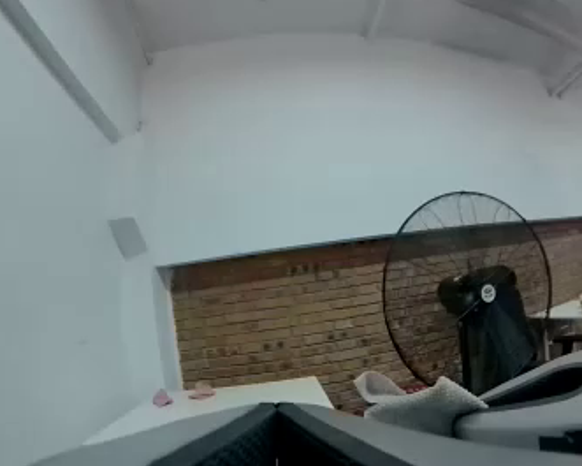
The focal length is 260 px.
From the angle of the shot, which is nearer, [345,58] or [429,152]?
[429,152]

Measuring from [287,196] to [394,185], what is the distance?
2.088 feet

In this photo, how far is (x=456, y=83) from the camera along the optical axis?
186.5 cm

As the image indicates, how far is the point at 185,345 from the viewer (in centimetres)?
132.4

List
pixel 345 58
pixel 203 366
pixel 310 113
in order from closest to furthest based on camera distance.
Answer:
1. pixel 203 366
2. pixel 310 113
3. pixel 345 58

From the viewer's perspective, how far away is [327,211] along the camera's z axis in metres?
1.449

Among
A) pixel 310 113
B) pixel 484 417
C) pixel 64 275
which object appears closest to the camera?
pixel 484 417

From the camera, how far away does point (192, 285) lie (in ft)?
4.688

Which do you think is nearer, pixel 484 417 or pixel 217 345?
pixel 484 417

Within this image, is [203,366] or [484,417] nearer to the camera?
[484,417]

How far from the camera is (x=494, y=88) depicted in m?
1.925

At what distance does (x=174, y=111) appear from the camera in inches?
61.88

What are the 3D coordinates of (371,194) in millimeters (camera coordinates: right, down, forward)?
(459, -226, 1503)

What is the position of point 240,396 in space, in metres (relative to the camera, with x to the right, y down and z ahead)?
(-0.208, 0.671, 0.948)

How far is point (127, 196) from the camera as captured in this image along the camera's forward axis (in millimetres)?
1186

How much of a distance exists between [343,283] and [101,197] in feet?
4.450

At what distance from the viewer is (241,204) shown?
4.661 feet

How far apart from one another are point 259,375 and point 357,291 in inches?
29.04

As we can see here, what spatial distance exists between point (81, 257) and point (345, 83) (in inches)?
72.47

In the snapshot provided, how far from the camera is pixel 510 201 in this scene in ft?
5.276

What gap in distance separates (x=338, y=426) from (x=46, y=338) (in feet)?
3.238

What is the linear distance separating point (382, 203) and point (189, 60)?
1.655 meters

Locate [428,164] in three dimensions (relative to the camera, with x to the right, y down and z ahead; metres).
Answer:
(0.861, -0.450, 1.601)
